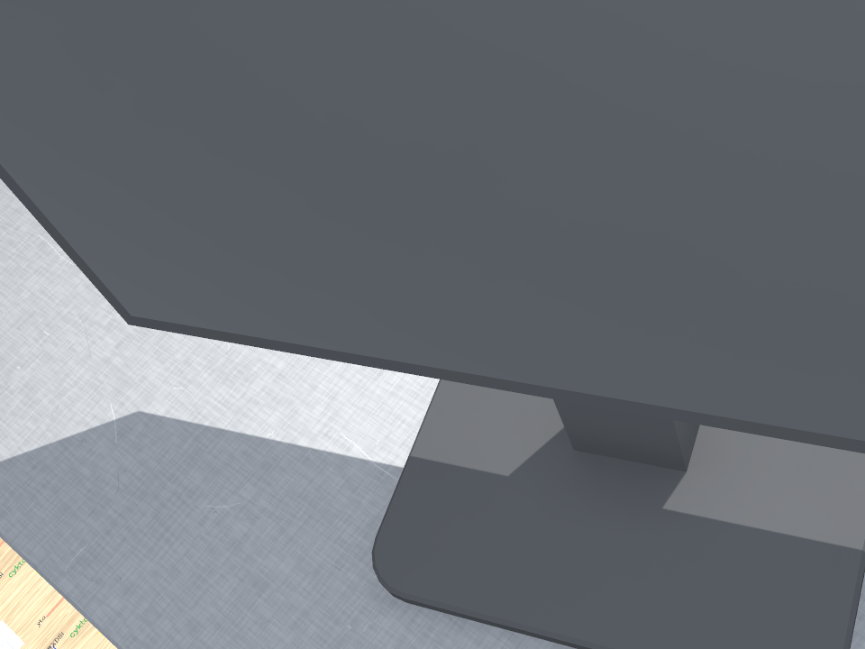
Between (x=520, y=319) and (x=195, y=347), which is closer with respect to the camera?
(x=520, y=319)

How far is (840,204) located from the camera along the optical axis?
1.105ft

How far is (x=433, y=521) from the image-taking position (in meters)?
0.565

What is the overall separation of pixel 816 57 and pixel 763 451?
0.909 ft

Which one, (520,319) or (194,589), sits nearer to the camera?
(520,319)

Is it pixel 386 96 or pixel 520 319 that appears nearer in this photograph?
pixel 386 96

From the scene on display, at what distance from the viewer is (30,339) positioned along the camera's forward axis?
28.78 inches

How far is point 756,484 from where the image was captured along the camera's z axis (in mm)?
528

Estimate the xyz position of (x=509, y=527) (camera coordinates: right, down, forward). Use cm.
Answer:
(3.6, 9.5, 55.1)

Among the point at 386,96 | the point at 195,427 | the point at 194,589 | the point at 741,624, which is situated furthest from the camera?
the point at 195,427

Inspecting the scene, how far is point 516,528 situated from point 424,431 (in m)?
0.075

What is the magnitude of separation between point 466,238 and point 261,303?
0.139 m

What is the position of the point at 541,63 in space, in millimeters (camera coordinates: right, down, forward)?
(31, -74, 332)

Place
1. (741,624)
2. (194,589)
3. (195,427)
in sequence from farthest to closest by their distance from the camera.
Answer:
(195,427), (194,589), (741,624)

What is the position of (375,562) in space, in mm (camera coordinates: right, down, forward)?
(-27, 113, 562)

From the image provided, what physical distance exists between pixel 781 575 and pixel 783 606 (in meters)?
0.014

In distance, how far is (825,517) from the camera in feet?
1.673

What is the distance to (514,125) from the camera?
359 mm

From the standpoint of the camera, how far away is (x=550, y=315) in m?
0.446

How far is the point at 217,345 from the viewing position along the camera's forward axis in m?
0.683

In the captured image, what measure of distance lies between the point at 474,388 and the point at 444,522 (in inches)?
2.95

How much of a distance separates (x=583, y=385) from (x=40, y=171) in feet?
0.803

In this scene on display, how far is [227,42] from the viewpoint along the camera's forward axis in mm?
375
